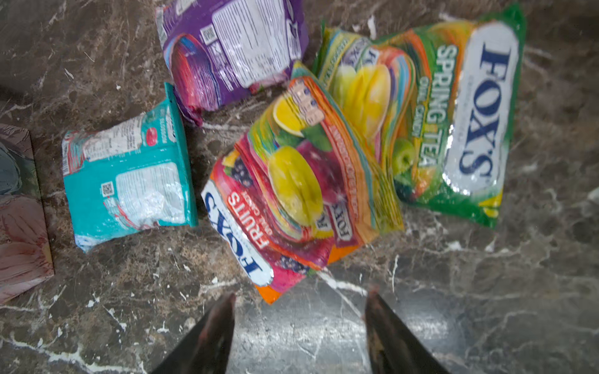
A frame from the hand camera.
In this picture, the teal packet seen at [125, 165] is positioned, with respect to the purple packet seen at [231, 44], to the left.
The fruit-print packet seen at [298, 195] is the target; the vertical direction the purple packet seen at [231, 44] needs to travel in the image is down.
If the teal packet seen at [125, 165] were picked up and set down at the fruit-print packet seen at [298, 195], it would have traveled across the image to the right.
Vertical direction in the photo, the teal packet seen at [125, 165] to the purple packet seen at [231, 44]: up.
